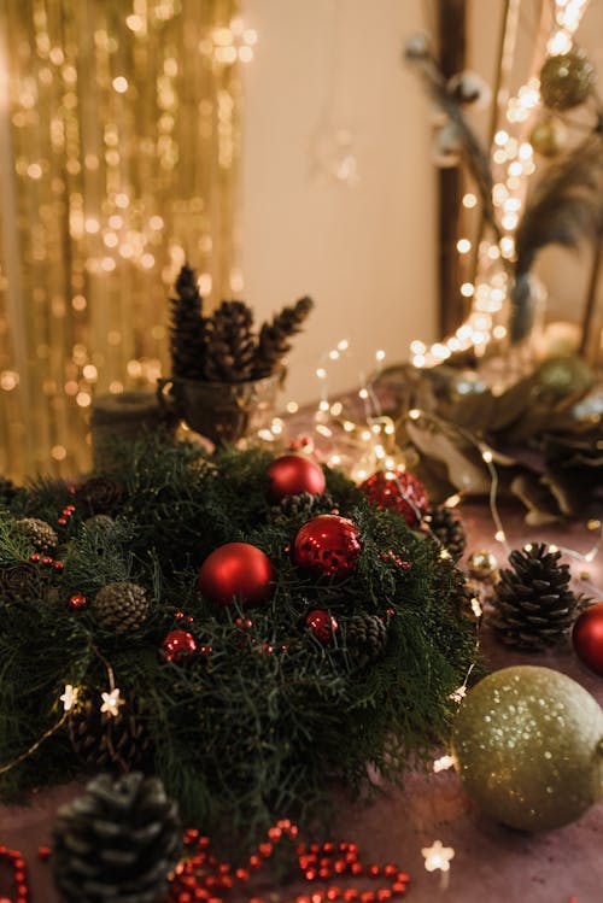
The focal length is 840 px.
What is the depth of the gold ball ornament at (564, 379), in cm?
145.6
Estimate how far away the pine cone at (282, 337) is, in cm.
99.1
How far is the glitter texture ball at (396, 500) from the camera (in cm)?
86.1
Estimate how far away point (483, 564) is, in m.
0.889
